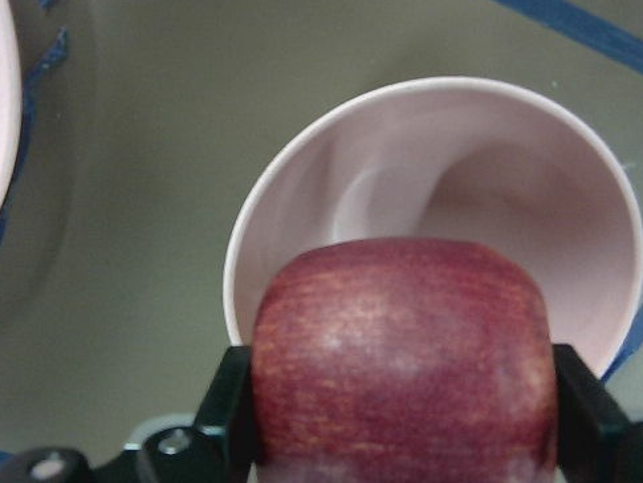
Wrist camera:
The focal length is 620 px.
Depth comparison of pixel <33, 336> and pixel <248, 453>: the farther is pixel <33, 336>.
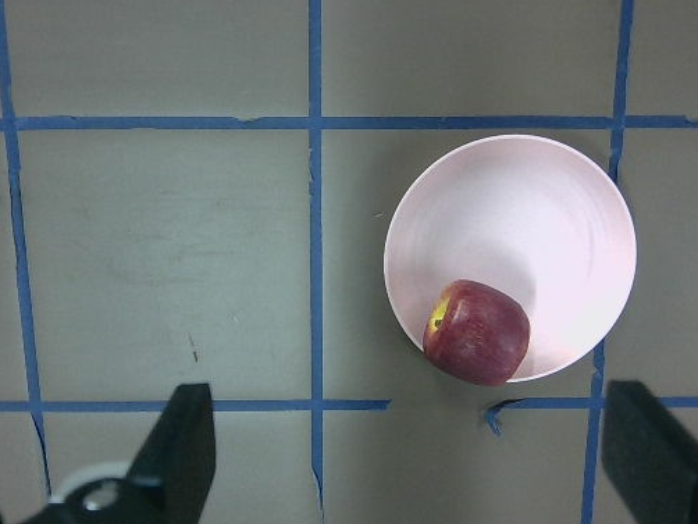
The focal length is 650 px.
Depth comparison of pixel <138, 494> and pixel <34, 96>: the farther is pixel <34, 96>.
